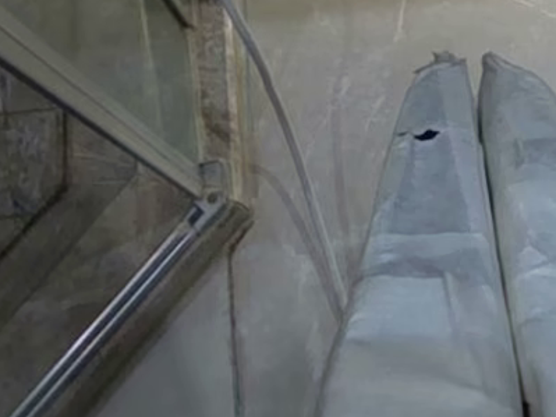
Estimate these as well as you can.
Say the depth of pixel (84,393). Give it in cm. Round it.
52cm
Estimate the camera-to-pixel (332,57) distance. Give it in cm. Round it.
55cm
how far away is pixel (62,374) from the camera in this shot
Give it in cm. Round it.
51cm
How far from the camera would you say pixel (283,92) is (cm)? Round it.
55cm
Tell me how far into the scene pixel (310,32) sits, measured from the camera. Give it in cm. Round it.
55cm
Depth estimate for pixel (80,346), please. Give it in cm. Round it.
51cm
